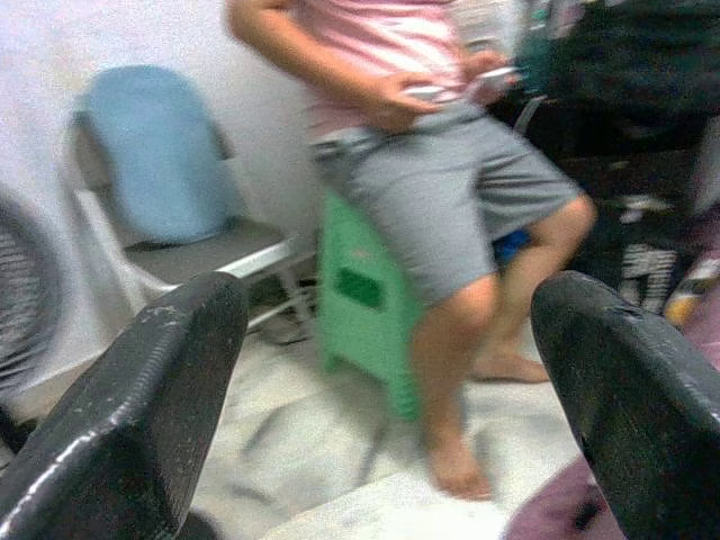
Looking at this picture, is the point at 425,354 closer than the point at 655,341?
No

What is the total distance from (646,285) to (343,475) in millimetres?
859

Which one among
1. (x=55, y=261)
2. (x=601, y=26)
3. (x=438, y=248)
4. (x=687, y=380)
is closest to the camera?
(x=687, y=380)

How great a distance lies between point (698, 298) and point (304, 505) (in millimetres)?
948

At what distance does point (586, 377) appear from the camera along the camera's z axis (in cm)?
7.9

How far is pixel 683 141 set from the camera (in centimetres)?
98.8

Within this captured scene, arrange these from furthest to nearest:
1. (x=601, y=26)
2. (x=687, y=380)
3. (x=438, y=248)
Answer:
(x=601, y=26), (x=438, y=248), (x=687, y=380)

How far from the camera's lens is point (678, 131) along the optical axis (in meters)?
0.985

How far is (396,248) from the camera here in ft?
2.652

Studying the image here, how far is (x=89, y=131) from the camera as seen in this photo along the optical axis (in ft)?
3.394

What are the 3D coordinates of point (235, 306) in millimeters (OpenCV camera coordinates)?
(-27, 7, 95)

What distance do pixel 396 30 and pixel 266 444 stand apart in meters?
0.928

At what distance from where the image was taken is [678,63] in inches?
36.39

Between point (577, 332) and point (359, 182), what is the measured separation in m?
0.792

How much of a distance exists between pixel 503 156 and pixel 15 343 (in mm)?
830

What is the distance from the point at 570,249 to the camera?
3.043 feet

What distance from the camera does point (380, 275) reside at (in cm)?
100.5

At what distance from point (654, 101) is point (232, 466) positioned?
1224mm

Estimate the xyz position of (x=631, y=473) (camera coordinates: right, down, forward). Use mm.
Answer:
(41, 30, 68)

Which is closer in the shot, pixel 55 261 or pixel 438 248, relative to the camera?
pixel 55 261

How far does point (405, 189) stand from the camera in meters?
0.801

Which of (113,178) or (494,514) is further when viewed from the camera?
(113,178)

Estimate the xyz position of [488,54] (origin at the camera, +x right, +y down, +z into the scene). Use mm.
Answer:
(264, -455, 942)
